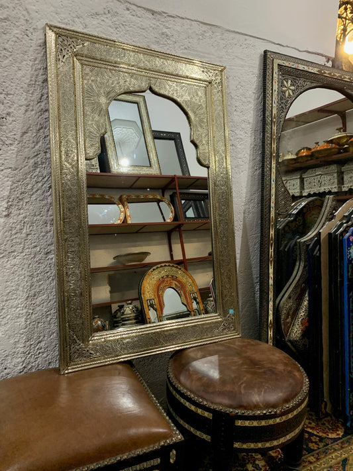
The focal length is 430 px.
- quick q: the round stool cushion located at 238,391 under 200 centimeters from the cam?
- yes
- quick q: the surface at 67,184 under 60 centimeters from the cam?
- no
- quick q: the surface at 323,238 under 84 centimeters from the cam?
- no
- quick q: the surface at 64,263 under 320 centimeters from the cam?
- yes
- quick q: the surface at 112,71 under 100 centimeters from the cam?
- no
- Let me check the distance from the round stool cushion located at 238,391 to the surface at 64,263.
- roughly 25.5 inches
